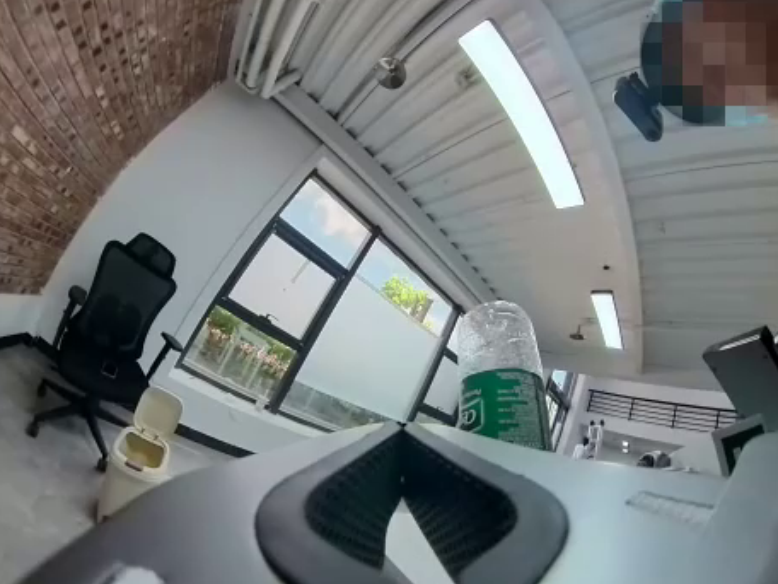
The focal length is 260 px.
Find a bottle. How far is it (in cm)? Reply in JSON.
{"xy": [502, 373], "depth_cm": 16.3}
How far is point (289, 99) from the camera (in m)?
1.78
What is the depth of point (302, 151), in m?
2.02
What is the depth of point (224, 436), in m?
1.63
